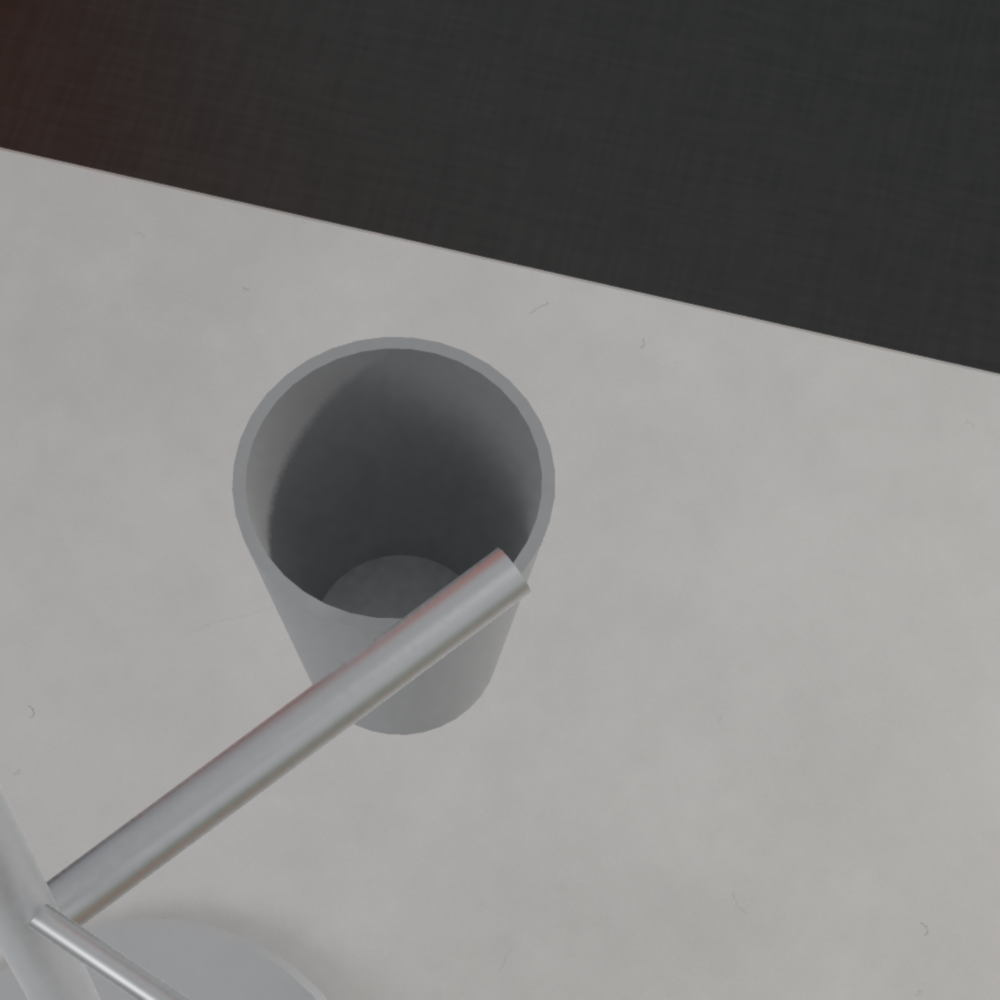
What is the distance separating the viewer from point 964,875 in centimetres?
87.2

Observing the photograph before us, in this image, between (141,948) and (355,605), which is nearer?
(355,605)

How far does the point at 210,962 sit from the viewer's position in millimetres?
842

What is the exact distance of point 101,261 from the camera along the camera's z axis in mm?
954

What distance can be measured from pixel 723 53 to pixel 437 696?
3.680ft

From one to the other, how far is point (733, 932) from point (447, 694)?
0.214 m

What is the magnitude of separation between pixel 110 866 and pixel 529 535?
0.123 meters

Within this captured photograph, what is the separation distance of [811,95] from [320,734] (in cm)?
119.3

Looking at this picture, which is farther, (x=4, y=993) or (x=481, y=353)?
(x=481, y=353)

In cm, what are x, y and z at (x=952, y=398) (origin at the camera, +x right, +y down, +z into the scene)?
(15.1, -3.4, 93.9)

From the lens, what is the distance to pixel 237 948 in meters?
0.844

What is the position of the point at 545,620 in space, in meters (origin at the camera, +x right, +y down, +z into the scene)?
(0.015, 0.039, 0.904)

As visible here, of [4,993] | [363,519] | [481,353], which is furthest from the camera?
[481,353]

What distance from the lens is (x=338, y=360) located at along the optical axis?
0.647m

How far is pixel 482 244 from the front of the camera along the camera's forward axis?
66.48 inches

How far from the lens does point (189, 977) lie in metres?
0.840

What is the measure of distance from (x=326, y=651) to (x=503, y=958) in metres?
0.236

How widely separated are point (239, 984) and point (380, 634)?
0.252 metres

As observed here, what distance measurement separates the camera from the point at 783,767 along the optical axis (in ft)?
2.904

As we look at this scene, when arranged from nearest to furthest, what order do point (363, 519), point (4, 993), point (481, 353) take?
point (363, 519)
point (4, 993)
point (481, 353)

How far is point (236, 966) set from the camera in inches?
33.15

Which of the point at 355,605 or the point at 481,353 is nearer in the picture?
the point at 355,605

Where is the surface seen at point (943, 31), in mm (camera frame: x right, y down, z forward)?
(277, -293, 1756)
